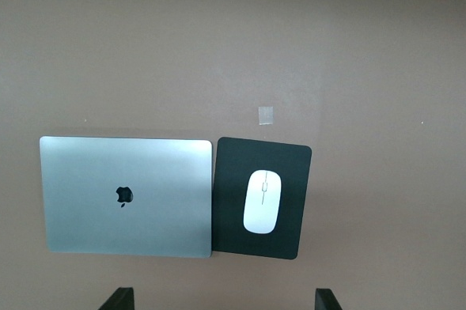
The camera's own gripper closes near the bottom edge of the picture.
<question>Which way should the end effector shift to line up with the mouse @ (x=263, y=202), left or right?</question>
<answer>right</answer>
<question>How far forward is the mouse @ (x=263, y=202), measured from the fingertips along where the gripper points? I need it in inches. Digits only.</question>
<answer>14.9</answer>
